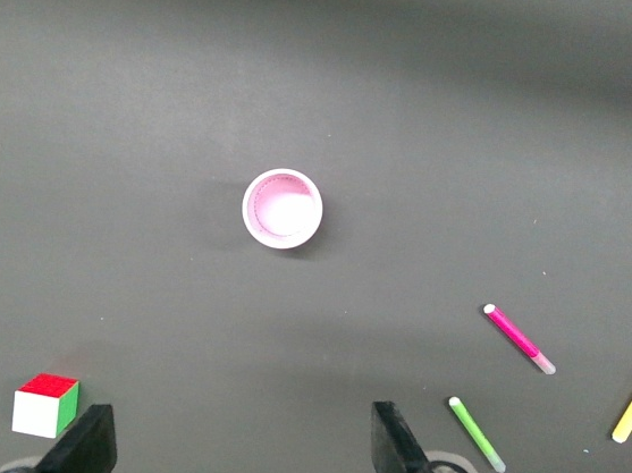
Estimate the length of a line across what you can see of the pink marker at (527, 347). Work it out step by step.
Real size ≈ 13.8 cm
Opposite edges: (485, 305), (553, 372)
Apparent size = √((553 - 485)² + (372 - 305)²) = 95 px
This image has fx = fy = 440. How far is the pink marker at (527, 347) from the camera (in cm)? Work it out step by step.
Depth = focal length · real size / apparent size = 440 · 13.8 / 95 = 63.9 cm
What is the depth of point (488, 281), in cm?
59.7
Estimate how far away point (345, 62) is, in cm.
56.4
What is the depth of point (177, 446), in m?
0.652
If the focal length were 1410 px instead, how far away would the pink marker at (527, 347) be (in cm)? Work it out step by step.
Depth = focal length · real size / apparent size = 1410 · 13.8 / 95 = 204.8 cm
